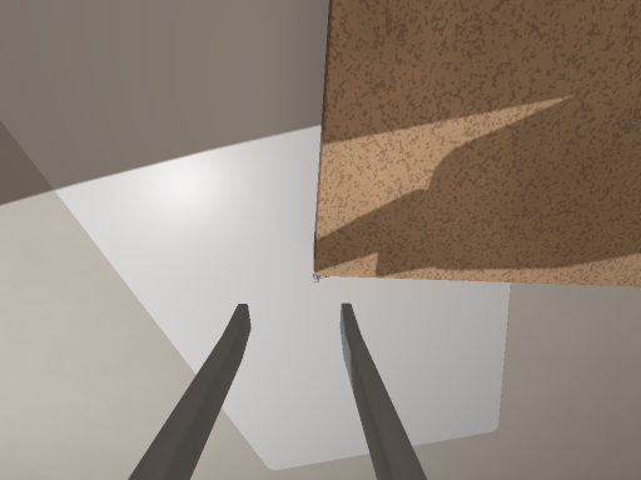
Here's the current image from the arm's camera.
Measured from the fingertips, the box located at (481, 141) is 0.132 m away.
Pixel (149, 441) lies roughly 0.334 m from the fingertips.
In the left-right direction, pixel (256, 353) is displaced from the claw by 0.047 m to the left.
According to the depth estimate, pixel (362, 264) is 0.169 m from the camera.
